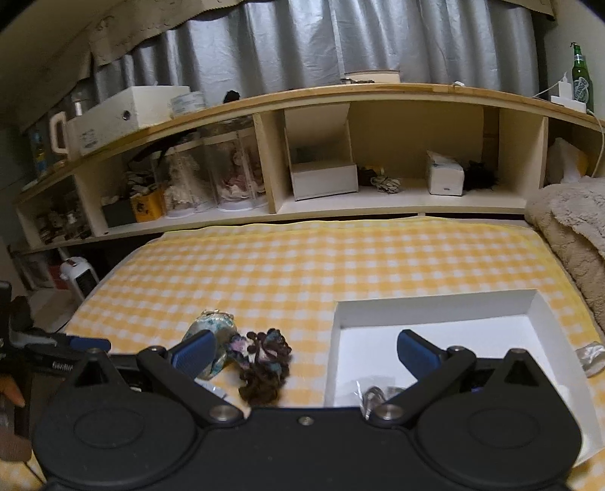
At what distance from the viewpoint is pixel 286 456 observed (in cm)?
4.3

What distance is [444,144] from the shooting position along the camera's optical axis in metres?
0.742

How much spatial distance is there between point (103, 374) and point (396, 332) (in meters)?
0.369

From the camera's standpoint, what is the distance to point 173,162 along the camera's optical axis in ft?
2.357

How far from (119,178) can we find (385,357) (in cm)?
108.8

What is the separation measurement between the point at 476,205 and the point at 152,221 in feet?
3.090

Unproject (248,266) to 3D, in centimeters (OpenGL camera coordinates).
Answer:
(-11.7, -1.1, -54.9)

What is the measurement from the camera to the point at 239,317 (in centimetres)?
43.9

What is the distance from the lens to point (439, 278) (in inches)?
17.69

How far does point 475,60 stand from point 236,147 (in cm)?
82.2

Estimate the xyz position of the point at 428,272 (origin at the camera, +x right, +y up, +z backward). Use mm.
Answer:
(212, -20, -465)

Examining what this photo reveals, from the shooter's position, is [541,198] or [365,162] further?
[365,162]

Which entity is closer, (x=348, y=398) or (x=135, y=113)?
(x=348, y=398)

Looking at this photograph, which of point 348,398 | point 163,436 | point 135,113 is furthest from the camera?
point 135,113

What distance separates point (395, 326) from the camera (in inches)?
15.17

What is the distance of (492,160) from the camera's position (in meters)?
0.731

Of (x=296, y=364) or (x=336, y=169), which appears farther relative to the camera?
(x=336, y=169)

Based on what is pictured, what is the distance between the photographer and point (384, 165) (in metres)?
0.804

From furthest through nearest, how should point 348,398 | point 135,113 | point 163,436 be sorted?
point 135,113
point 348,398
point 163,436

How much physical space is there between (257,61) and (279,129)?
34.1cm

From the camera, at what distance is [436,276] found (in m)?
0.455

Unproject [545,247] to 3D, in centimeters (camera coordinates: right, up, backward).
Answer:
(52.4, 3.1, -45.7)

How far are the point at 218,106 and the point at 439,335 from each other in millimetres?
624
